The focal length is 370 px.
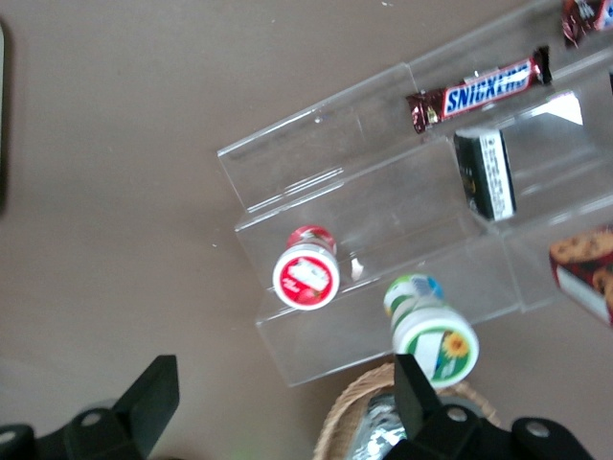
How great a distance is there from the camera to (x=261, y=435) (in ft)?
1.87

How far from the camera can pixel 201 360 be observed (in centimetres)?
53.7

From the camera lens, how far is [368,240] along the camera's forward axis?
1.266 feet

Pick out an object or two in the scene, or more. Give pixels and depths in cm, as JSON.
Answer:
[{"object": "small dark box", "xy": [485, 175], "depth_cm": 30.4}, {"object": "green gum", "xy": [433, 340], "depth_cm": 24.8}]

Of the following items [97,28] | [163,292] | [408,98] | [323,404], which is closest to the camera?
[408,98]

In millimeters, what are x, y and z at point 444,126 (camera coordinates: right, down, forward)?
(148, -116, 407)

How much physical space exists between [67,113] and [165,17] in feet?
0.56

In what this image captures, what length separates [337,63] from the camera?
16.41 inches

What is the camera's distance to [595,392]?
51.4 cm

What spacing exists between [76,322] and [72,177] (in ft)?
0.70

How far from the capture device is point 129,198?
0.47 meters

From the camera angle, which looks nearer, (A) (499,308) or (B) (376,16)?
(A) (499,308)

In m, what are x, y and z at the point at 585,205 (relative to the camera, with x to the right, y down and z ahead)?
(0.227, -0.021, 0.302)

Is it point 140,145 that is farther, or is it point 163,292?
point 163,292

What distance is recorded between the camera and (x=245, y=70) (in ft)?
1.39

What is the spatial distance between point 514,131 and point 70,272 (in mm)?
601

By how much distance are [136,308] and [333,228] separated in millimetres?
323

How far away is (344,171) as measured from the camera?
1.470ft
